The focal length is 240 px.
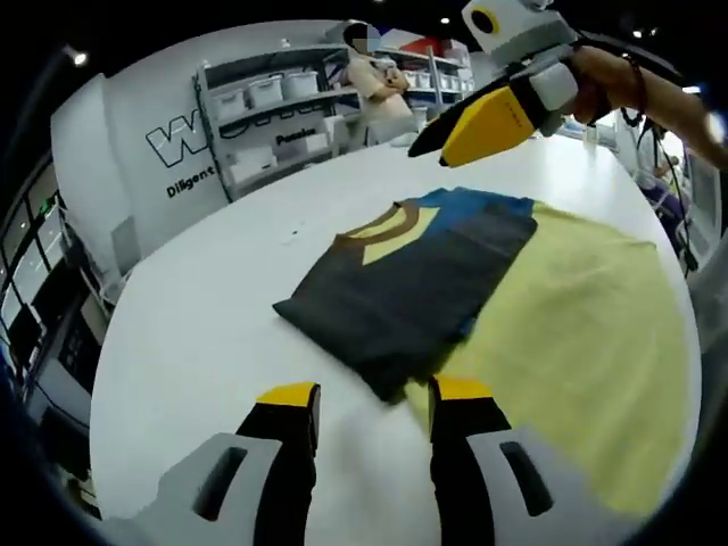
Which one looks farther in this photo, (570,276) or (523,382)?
(570,276)

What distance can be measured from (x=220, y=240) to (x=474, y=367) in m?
0.534

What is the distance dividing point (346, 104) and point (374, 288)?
312.5 centimetres

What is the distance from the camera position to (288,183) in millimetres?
758

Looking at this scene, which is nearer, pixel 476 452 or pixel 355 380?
pixel 476 452

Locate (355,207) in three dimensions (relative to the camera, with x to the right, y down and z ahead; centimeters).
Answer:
(-2.5, -11.5, 41.5)

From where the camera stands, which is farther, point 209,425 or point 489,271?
point 489,271

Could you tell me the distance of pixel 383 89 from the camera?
1.213 metres

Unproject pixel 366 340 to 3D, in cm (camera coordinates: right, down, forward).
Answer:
(-0.2, 4.8, 16.9)

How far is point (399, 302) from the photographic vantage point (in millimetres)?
197

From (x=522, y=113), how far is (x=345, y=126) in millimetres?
2491

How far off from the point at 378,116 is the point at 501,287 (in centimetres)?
150.6

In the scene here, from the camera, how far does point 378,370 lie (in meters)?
0.147

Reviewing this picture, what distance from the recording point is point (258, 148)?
1820 mm

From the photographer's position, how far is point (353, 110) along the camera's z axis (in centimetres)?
256.9

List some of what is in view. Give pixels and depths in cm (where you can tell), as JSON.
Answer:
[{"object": "yellow template", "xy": [592, 330]}, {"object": "folded dark garment", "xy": [410, 284], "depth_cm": 21.2}]

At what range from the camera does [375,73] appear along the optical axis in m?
1.177

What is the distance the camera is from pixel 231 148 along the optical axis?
6.203 ft
